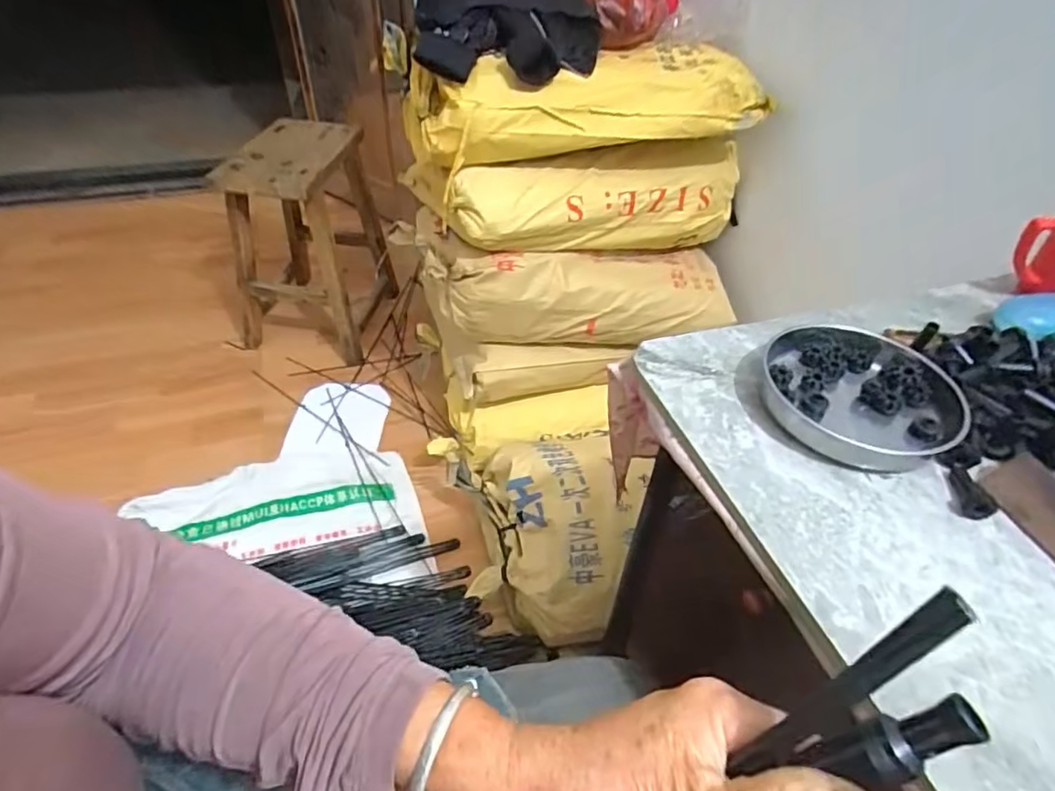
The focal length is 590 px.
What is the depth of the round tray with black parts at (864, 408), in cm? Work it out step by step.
Endpoints: (762, 351), (965, 437)
Physical size ~ 16.7 cm
Size in pixels = sqrt((965 - 762)**2 + (437 - 351)**2) = 220 px
Distance from the camera = focal length * physical size / size in pixels = 590 * 16.7 / 220 = 44.8 cm
